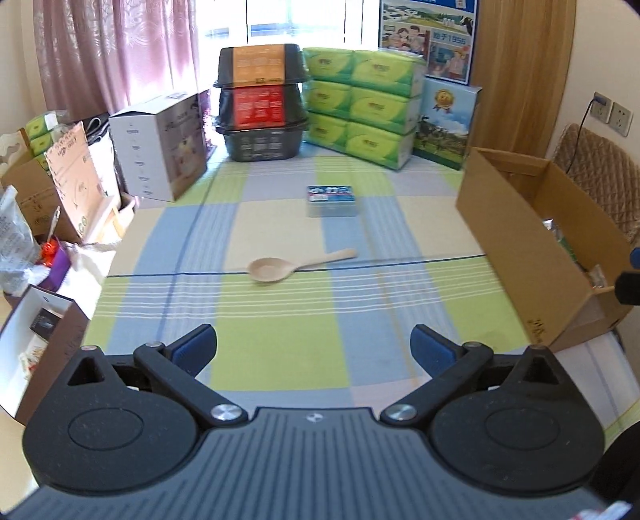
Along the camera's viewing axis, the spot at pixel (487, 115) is 72 cm out.
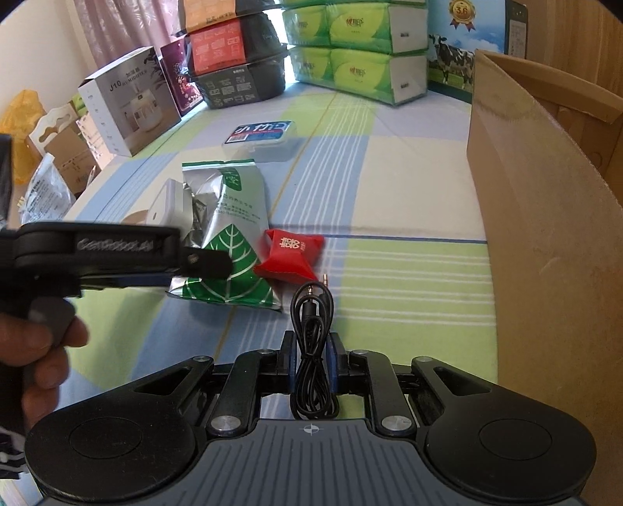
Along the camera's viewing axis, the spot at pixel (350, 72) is 39 cm out.
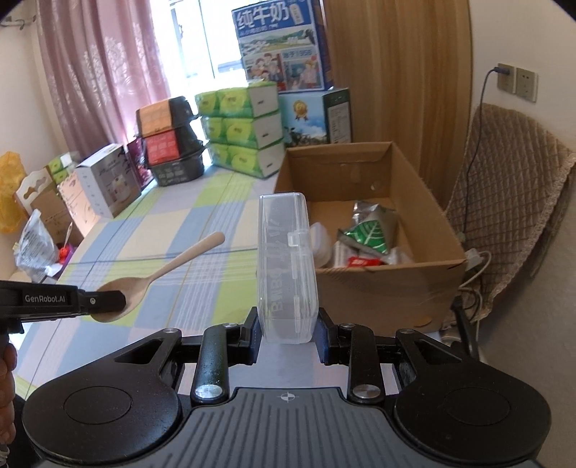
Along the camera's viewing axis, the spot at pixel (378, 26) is 54 cm out.
